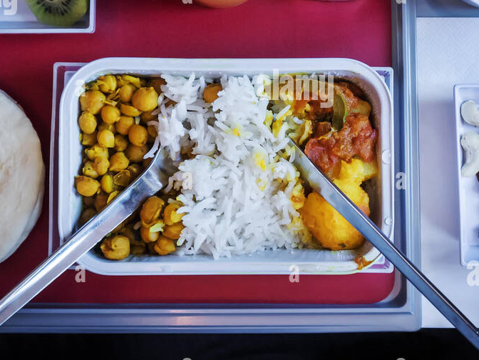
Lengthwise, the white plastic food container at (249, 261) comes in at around 16.2 cm.
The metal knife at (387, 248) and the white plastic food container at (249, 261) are 6.7 cm apart.
